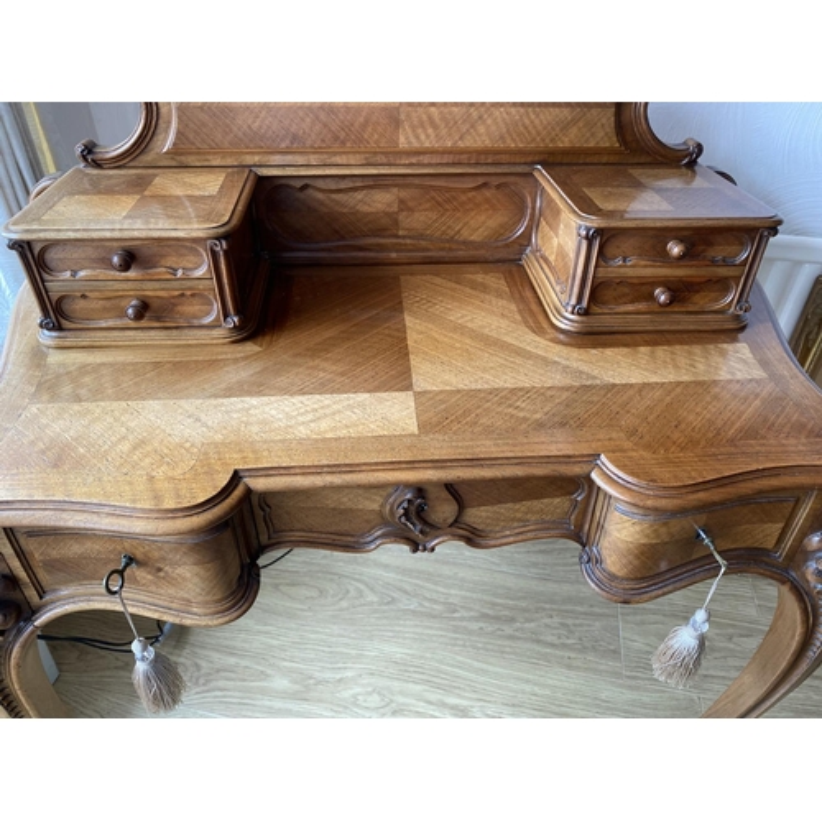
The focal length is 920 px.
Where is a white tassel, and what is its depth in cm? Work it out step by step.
Pixel: (686, 638)
Edge pixels: (669, 684), (712, 541)
Apparent span = sqrt((712 - 669)^2 + (684 - 541)^2) = 149 px
True span: about 20.7 cm
Distance = focal length * true span / apparent span = 920 * 20.7 / 149 = 127.8 cm
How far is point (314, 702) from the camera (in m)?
1.799
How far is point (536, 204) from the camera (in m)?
1.482
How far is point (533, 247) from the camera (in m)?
1.502
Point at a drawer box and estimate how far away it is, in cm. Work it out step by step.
Pixel: (424, 513)
Edge pixels: (257, 523), (586, 507)
Apparent span = sqrt((586 - 257)^2 + (523 - 507)^2) = 329 px
True span: about 44.6 cm
Distance = focal length * true span / apparent span = 920 * 44.6 / 329 = 124.7 cm
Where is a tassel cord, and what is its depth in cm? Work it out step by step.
Pixel: (717, 559)
Edge pixels: (701, 528), (707, 609)
Apparent span = sqrt((707 - 701)^2 + (609 - 528)^2) = 81 px
True span: about 10.6 cm
Distance = focal length * true span / apparent span = 920 * 10.6 / 81 = 120.4 cm
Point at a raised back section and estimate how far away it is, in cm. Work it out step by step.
Pixel: (388, 137)
Edge pixels: (78, 147), (694, 142)
Apparent span = sqrt((694 - 78)^2 + (147 - 142)^2) = 616 px
True span: about 94.0 cm
Distance = focal length * true span / apparent span = 920 * 94.0 / 616 = 140.4 cm
